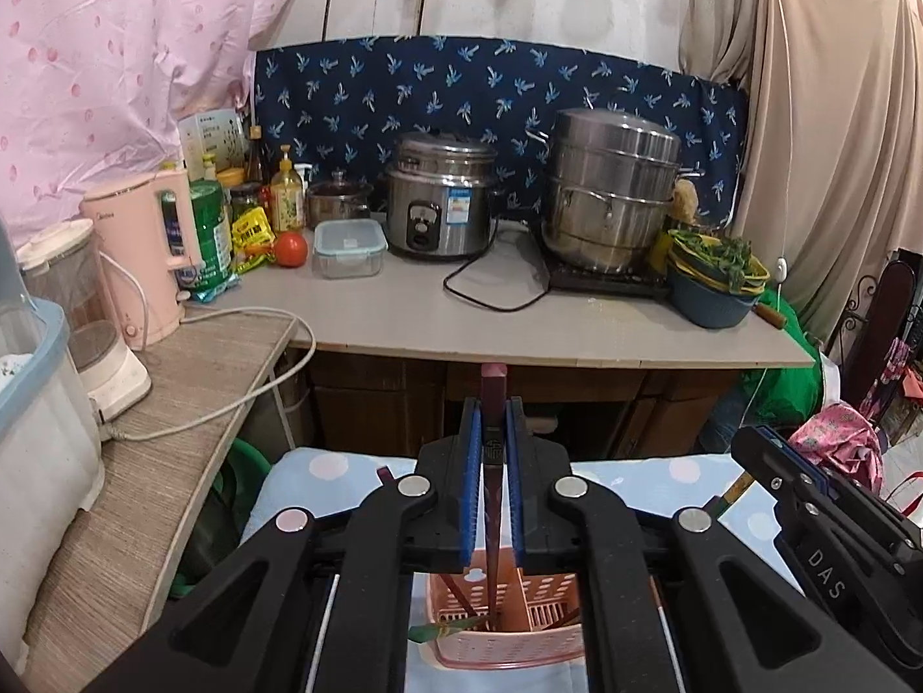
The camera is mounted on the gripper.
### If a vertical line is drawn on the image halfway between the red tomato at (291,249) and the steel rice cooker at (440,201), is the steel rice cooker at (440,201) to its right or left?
right

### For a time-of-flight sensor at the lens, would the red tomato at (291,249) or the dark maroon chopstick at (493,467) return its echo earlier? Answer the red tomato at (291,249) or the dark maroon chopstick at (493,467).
the dark maroon chopstick

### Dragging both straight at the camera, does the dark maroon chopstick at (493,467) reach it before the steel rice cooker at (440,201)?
yes

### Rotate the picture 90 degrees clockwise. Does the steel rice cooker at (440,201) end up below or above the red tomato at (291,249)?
below

